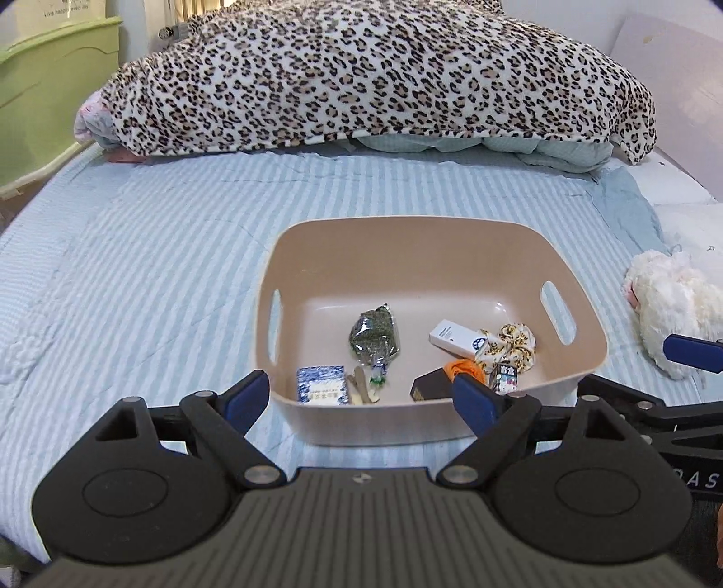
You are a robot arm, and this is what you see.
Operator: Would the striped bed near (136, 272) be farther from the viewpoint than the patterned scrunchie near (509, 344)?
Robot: yes
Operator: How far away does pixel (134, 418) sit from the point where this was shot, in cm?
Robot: 7.5
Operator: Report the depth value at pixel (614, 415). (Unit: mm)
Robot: 71
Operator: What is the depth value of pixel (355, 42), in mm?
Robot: 525
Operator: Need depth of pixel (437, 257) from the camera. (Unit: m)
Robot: 0.375
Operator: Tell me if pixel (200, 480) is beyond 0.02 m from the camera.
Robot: yes
